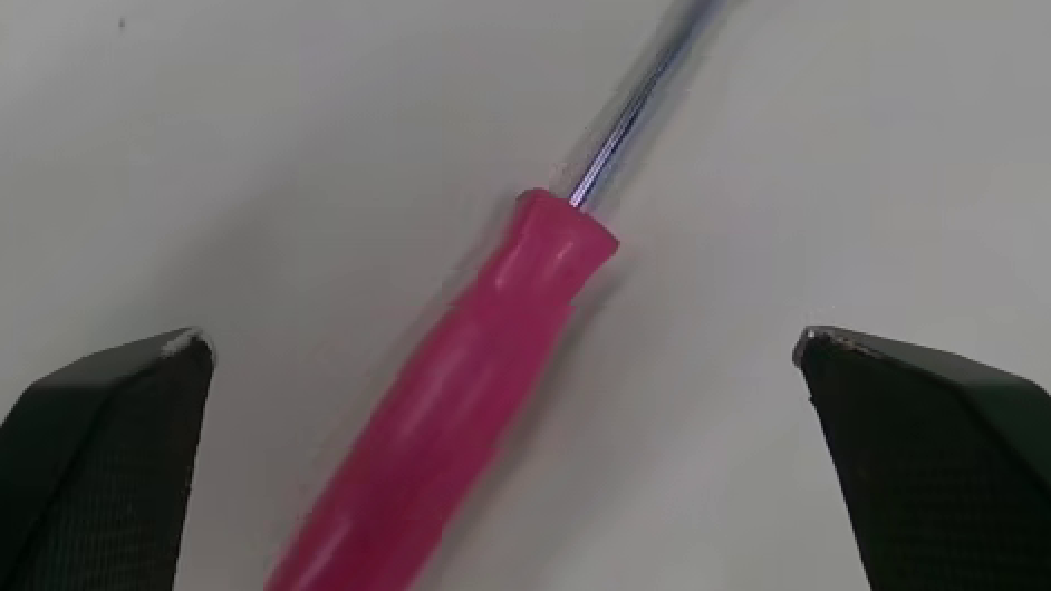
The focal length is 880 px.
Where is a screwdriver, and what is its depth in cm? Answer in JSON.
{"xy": [364, 543], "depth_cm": 13.2}
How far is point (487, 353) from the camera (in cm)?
13.7
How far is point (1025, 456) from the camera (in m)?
0.07
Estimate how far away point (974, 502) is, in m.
0.07
